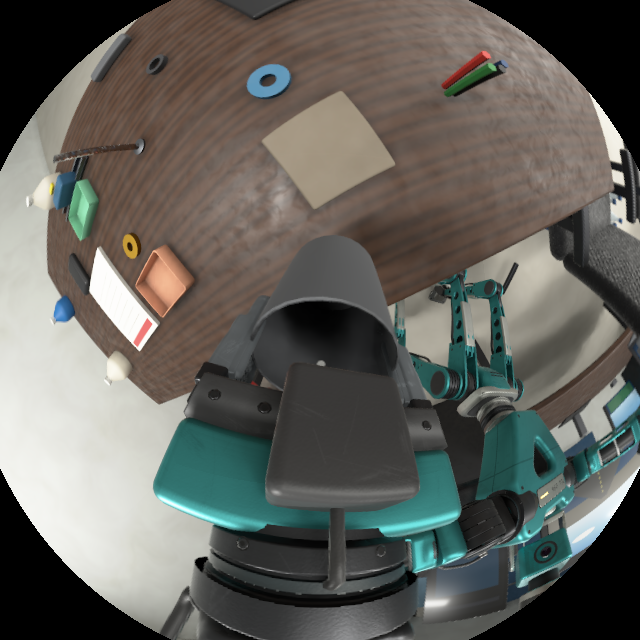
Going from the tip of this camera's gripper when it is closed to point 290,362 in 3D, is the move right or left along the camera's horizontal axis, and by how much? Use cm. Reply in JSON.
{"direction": "left", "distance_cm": 2.3}

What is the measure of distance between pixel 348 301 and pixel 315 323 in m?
0.112

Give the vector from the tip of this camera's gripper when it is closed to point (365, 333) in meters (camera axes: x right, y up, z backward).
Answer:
(0.034, -0.008, -0.008)

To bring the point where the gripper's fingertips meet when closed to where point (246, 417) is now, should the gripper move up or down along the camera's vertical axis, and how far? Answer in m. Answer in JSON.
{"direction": "down", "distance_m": 0.028}

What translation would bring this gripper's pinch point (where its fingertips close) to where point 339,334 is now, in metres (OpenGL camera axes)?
(0.015, -0.010, -0.028)

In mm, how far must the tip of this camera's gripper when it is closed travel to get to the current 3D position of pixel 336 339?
30

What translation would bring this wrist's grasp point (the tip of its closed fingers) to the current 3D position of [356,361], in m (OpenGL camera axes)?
(0.024, -0.027, 0.006)

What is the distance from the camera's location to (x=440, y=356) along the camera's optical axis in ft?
4.568

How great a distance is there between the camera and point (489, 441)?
32.8 centimetres

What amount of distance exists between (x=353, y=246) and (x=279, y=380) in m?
0.112

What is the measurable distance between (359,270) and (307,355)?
3.07 inches

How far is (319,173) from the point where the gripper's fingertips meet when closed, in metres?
0.204

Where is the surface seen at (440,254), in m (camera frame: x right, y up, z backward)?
(0.186, 0.101, -0.281)

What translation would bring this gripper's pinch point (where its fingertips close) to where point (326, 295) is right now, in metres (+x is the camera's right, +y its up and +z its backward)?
(0.000, 0.013, 0.071)

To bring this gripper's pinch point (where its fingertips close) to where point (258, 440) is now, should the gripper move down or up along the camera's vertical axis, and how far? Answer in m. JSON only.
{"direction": "down", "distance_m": 0.032}

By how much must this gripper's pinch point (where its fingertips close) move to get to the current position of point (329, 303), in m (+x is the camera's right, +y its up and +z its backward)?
(0.007, 0.020, -0.055)

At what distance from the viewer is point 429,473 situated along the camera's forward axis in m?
0.050

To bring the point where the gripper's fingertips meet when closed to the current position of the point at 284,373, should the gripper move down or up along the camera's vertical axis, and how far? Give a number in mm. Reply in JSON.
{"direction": "down", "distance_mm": 33}

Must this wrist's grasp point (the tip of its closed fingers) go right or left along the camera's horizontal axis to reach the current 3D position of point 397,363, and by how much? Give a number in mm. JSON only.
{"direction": "right", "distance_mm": 39}

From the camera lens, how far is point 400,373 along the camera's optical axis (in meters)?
0.107
